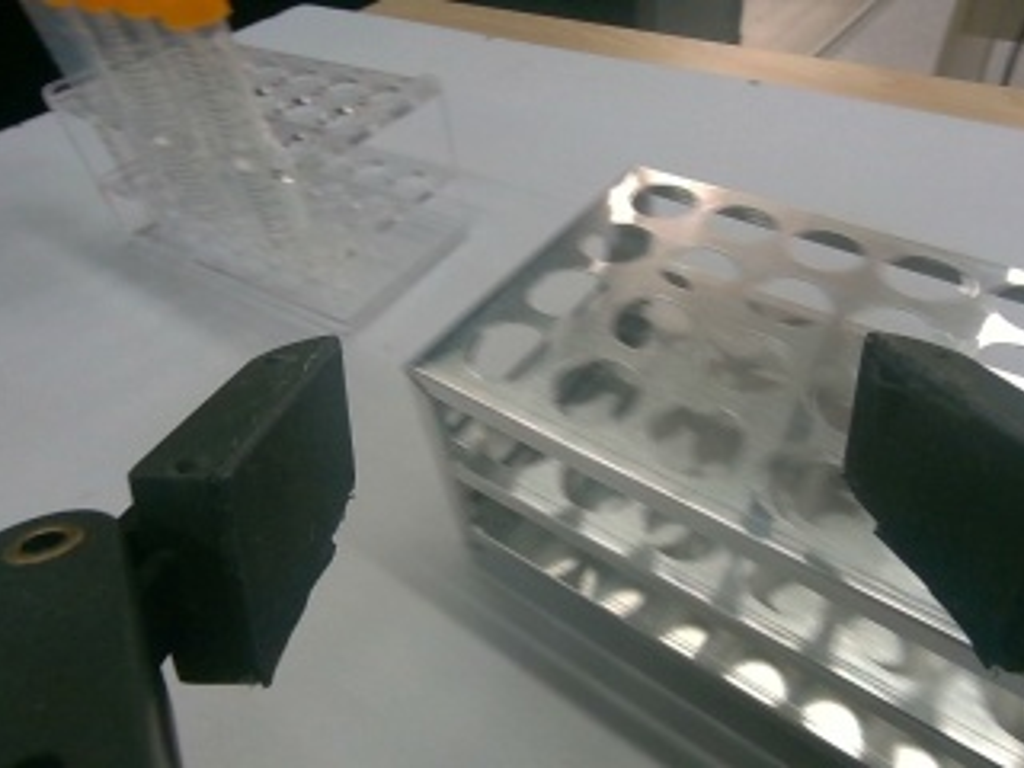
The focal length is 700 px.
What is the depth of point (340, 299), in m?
0.293
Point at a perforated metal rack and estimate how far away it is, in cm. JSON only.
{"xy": [638, 388], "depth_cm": 14.7}
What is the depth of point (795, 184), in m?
0.331
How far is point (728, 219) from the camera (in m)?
0.188
